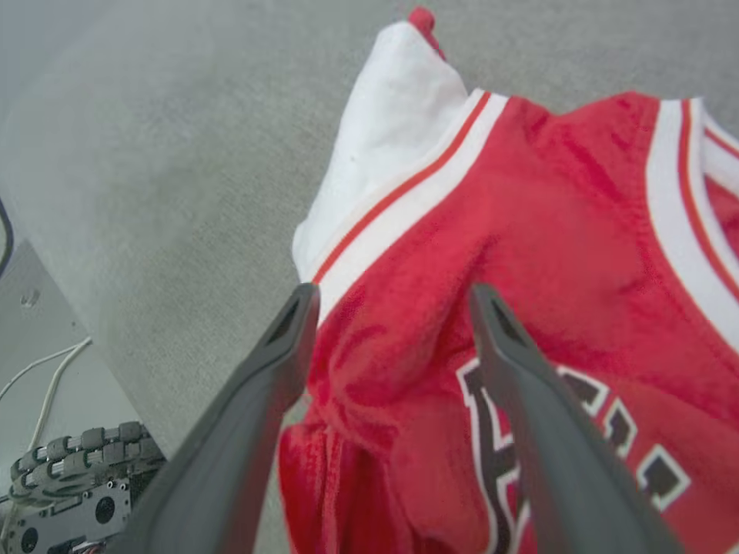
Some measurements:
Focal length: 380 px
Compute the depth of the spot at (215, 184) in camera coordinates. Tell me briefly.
20.7 centimetres, roughly.

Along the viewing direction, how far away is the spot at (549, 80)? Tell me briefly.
16.5 centimetres.

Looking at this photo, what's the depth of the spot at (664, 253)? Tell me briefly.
Roughly 11.5 centimetres from the viewpoint.

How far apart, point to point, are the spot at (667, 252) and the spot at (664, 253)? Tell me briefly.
~0.1 centimetres

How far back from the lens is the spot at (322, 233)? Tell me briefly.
15.0 centimetres, roughly.

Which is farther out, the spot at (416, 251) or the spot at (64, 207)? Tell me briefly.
The spot at (64, 207), I'd say.

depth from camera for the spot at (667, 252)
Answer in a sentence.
It's about 11.5 centimetres away.

